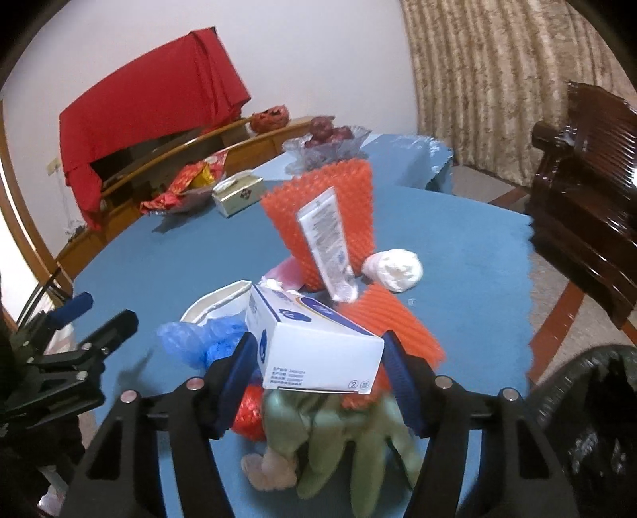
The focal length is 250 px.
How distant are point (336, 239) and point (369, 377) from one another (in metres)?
0.133

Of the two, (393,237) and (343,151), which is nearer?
(393,237)

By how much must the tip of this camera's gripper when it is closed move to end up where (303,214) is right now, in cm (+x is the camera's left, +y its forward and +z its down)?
(1.2, 5.2, -8.0)

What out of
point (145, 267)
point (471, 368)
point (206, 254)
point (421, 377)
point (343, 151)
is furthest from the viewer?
point (343, 151)

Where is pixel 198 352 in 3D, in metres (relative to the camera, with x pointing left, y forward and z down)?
(0.082, 0.146, 0.055)

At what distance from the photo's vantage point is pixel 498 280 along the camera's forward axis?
243 millimetres

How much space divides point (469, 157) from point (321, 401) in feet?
7.708

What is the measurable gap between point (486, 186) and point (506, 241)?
64.95 inches

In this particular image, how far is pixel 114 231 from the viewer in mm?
1066

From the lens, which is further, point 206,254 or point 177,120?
point 177,120

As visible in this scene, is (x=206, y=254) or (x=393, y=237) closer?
(x=393, y=237)

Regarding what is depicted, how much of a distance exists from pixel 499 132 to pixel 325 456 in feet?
7.405

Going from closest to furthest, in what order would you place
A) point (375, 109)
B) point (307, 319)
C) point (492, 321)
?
point (307, 319), point (492, 321), point (375, 109)

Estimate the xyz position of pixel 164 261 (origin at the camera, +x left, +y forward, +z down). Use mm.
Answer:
(346, 470, -22)

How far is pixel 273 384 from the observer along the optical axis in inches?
3.90

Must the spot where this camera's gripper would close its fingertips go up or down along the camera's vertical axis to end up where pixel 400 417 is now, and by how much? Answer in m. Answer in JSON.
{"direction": "down", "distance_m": 0.075}

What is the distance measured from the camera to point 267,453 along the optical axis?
14.3 centimetres

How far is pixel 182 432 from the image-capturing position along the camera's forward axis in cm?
5.0

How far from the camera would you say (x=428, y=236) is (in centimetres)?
33.0

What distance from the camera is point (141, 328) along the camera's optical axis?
1.039 feet

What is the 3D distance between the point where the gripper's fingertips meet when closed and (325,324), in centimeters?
1.5

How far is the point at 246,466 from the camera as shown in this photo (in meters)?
0.135

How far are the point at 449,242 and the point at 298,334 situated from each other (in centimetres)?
29.4

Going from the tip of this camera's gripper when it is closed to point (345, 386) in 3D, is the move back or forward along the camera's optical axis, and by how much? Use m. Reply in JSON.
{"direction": "back", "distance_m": 0.021}

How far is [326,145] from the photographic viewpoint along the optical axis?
1.851 feet

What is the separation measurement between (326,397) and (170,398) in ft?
0.451

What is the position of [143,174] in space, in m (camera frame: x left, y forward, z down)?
(1.212, 1.266, -0.669)
